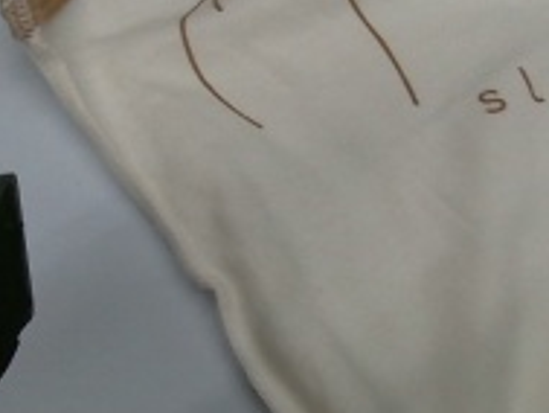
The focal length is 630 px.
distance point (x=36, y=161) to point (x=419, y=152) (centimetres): 9.9
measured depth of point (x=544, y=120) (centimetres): 16.8
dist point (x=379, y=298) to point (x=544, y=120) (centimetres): 6.9
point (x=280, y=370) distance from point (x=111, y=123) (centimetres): 7.9
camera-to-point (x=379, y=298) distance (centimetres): 14.6
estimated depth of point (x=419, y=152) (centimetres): 16.3
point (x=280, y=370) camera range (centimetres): 13.9
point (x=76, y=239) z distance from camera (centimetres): 15.4
